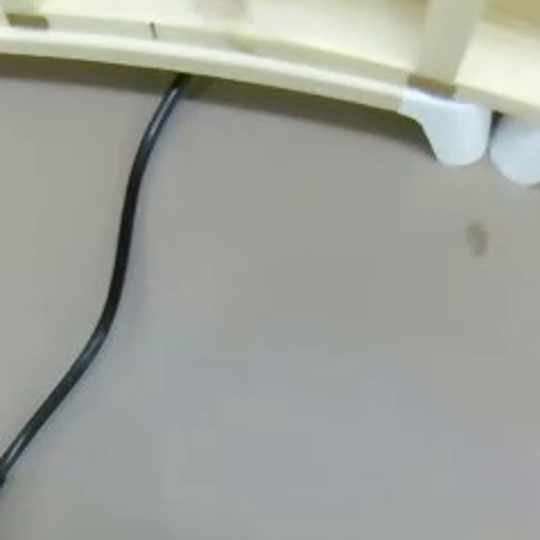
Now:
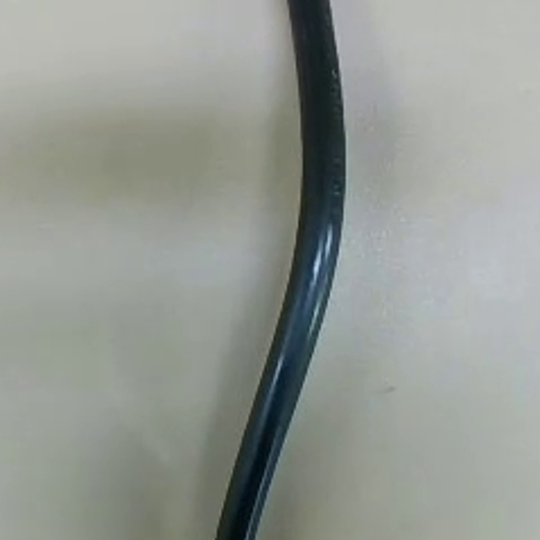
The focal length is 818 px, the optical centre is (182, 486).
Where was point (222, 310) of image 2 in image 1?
[31, 332]
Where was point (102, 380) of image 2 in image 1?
out of view
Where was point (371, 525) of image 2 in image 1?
[61, 422]
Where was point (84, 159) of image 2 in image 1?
[4, 274]
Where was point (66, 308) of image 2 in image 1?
out of view
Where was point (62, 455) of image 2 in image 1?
out of view
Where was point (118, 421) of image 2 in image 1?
out of view
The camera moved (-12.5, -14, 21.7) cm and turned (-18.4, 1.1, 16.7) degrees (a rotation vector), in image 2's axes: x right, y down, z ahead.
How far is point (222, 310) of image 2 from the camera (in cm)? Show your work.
Same point in image 1: (31, 332)
Lens distortion: small
With the camera's turn undone = (31, 332) rotated by (18.4, -1.1, -16.7) degrees = (-87, 96)
Shift in x = -87 - 222 = -309 px
Pixels from centre = -87 - 182 = -269 px
Depth = (focal length * move right - pixels from centre * move ahead) / shift = (818 * (-12.5) - (-269) * 21.7) / (-309) = (-10225 - (-5837.3)) / (-309) = -4387.7 / (-309) = 14.2 cm
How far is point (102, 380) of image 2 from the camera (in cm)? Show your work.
Same point in image 1: out of view, so can't triangulate
Depth: about 14.1 cm
